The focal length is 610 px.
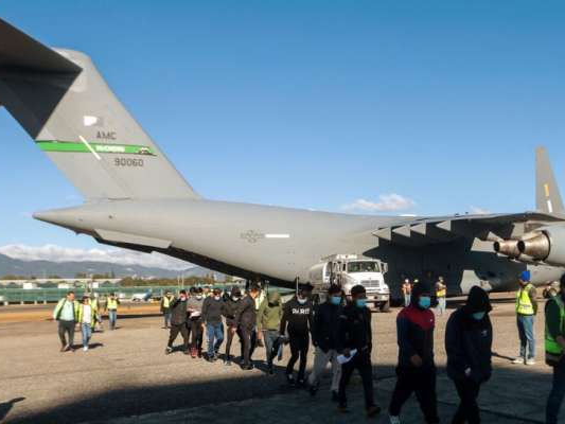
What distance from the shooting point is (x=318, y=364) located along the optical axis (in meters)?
8.55

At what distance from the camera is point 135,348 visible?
15.6m

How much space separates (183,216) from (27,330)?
698 centimetres

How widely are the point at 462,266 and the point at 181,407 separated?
22.0m

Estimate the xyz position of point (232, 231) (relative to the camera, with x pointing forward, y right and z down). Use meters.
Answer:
(24.06, -1.94, 0.77)

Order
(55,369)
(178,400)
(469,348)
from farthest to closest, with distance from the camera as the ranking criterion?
(55,369)
(178,400)
(469,348)

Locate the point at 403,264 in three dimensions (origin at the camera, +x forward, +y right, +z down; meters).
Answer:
(27.18, 5.41, 2.35)

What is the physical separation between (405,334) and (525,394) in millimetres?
2946

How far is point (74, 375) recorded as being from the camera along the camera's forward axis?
11.4 metres

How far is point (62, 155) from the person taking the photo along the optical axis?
850 inches

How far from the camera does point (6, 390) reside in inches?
395

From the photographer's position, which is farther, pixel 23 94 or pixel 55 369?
pixel 23 94

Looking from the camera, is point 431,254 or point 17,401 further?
point 431,254

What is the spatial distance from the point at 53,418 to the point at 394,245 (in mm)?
20805

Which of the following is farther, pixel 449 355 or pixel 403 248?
pixel 403 248

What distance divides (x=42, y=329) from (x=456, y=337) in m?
20.2

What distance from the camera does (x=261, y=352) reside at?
47.1ft

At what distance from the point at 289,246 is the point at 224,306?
41.2 ft

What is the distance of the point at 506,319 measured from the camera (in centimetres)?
2062

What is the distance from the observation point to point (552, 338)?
20.0 feet

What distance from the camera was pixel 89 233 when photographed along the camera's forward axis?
73.4 feet

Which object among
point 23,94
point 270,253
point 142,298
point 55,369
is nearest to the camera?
point 55,369

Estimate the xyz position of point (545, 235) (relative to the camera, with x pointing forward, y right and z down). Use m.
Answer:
(22.60, 9.88, 0.90)
